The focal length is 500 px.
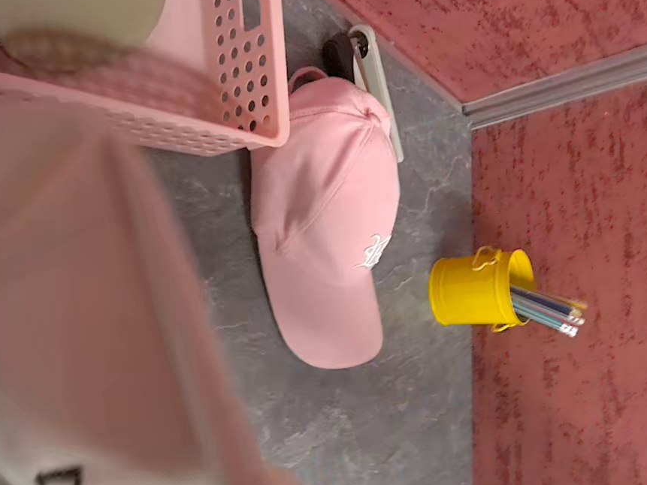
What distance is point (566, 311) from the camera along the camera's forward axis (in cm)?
63.7

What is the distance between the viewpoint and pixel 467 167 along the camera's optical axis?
834 millimetres

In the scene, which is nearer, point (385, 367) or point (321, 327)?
point (321, 327)

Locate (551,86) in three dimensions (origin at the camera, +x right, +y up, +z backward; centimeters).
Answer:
(35.8, 22.4, -80.8)

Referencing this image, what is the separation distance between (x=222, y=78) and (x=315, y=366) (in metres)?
0.272

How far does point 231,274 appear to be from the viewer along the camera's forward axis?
45.3 cm

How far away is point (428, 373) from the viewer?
2.250ft

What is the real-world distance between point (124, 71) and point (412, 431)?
19.87 inches

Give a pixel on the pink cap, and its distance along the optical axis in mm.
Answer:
[325, 218], 447 mm

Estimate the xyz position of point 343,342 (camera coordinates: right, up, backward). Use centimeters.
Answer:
(2.1, -9.7, -50.5)

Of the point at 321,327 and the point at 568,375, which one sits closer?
the point at 321,327

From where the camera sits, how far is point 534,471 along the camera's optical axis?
742 millimetres

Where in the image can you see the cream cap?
(29, 329)

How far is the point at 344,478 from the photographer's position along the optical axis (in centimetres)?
53.3

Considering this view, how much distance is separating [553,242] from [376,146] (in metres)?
0.460

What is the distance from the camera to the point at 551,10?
2.161 ft

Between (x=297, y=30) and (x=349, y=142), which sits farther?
(x=297, y=30)

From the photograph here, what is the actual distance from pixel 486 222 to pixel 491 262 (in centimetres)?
22.2

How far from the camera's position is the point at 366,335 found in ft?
1.715
